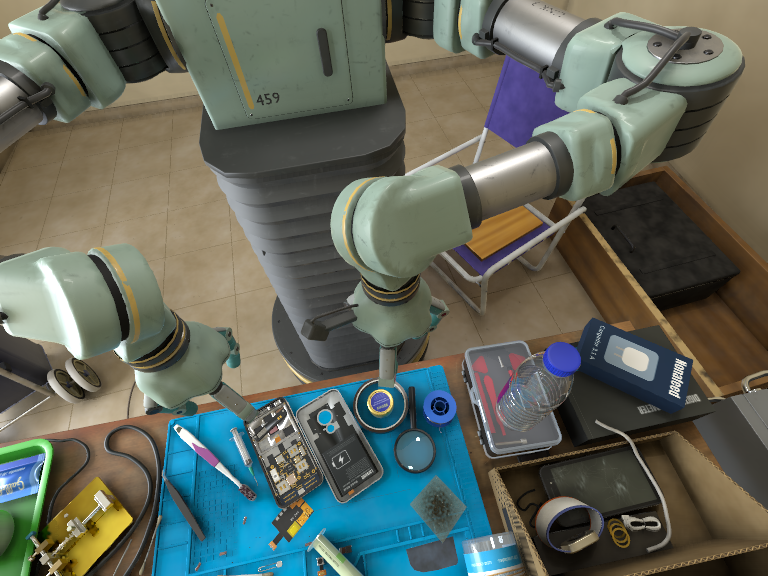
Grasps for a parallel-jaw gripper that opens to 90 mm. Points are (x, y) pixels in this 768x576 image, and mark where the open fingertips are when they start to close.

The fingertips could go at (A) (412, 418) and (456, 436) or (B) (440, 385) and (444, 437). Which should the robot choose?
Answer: B

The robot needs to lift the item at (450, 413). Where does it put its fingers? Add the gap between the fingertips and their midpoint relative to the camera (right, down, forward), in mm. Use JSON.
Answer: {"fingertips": [[417, 403], [460, 417]], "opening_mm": 69, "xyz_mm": [85, 190, 596]}

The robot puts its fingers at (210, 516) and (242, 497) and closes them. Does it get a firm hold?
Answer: No

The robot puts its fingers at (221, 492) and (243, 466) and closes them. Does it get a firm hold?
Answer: No

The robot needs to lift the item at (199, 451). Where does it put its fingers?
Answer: [[200, 465], [217, 445]]

